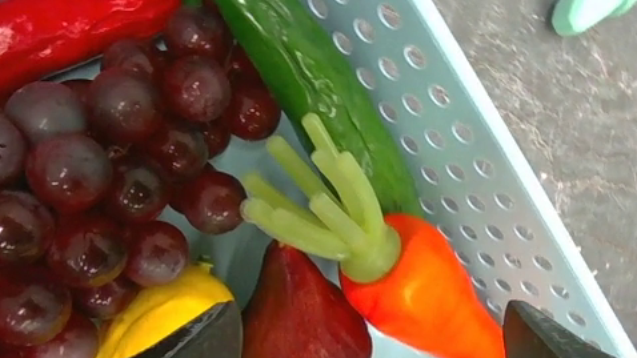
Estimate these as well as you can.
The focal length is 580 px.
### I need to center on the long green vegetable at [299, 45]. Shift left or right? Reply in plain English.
With respect to the fingers, the long green vegetable at [299, 45] is located on the left.

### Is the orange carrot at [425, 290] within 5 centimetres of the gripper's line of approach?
yep

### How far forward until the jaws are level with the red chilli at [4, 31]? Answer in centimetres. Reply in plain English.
In the gripper's forward direction, the gap from the tips to the red chilli at [4, 31] measures 6.9 centimetres.

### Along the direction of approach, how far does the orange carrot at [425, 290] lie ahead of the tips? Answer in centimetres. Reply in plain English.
Projected onto the approach axis, the distance from the fingertips to the orange carrot at [425, 290] comes to 3.2 centimetres.

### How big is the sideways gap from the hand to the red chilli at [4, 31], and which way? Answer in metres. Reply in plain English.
The lateral move that lines the hand up with the red chilli at [4, 31] is 0.103 metres left.

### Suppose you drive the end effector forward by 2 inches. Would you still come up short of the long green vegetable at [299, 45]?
yep

